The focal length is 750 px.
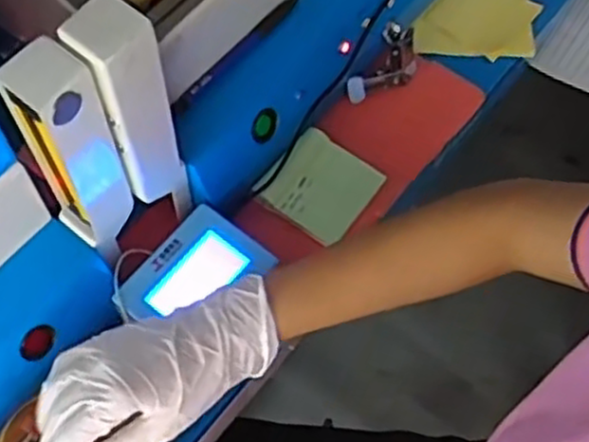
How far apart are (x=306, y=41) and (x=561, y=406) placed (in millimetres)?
348

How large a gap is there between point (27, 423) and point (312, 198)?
0.272 meters

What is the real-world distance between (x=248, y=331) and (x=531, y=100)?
98.9cm

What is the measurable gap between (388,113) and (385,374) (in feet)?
2.303

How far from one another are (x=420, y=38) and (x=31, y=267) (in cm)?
38.9

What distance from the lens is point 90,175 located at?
0.559 meters

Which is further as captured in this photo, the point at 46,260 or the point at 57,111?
the point at 46,260

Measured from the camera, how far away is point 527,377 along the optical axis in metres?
1.253

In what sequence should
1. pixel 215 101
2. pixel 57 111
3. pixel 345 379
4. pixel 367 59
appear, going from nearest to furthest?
pixel 57 111, pixel 215 101, pixel 367 59, pixel 345 379

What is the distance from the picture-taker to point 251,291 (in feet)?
1.570

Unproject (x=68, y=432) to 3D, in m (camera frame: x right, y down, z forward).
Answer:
(-0.135, 0.126, 0.434)

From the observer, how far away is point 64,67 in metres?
0.385

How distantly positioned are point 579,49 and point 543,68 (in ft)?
0.145

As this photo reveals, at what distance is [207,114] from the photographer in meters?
0.558

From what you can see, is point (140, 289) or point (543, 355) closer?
point (140, 289)

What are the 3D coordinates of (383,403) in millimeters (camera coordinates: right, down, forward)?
(142, 292, 1199)

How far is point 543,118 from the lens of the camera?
133.5 centimetres

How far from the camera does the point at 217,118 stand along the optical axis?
56.2 centimetres

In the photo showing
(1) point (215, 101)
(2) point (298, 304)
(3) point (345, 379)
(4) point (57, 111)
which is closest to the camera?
(4) point (57, 111)

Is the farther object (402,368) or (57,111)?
(402,368)

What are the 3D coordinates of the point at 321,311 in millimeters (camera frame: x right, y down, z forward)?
(17, 60, 493)

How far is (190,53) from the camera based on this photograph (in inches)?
20.77

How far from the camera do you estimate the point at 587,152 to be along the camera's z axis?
1348 mm
